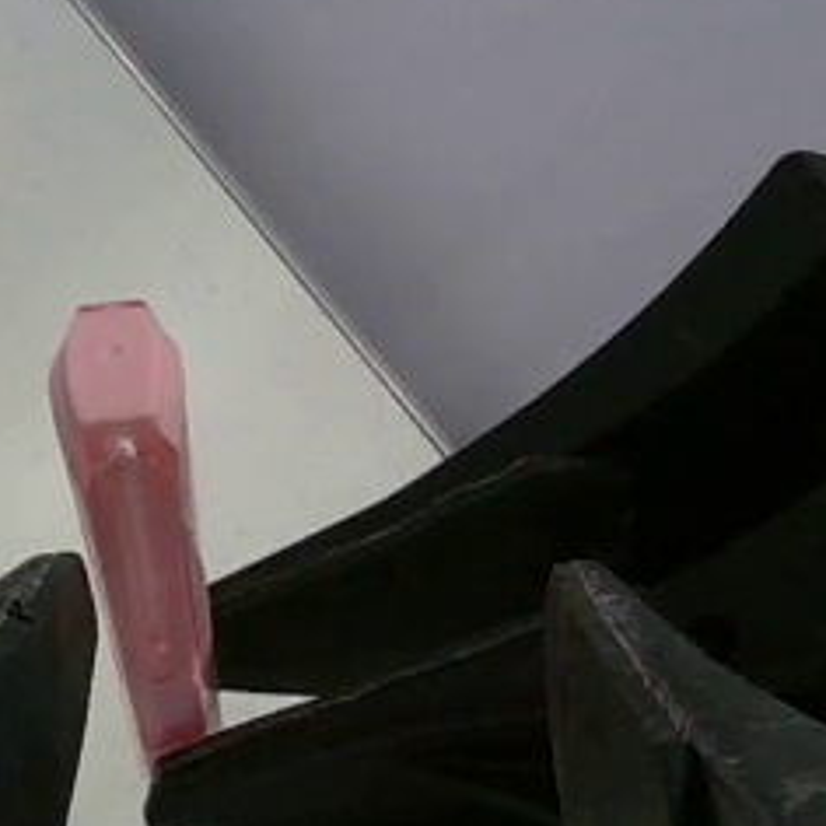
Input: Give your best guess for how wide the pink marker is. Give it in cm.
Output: 1.2
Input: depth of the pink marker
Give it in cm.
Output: 14.8
